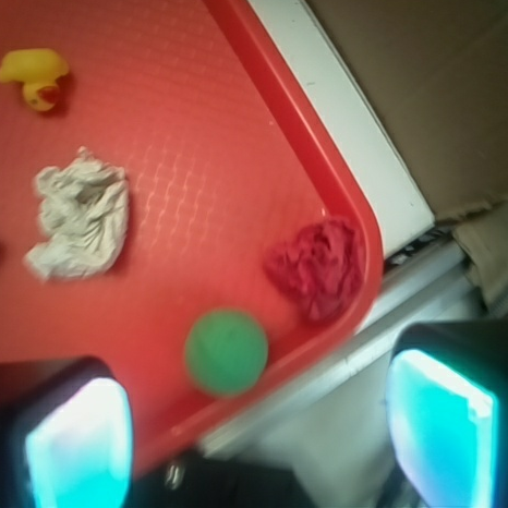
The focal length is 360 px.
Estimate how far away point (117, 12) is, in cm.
21.5
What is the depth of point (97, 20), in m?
0.213
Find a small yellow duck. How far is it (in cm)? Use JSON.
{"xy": [35, 67], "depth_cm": 18.8}
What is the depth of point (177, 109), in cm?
21.6
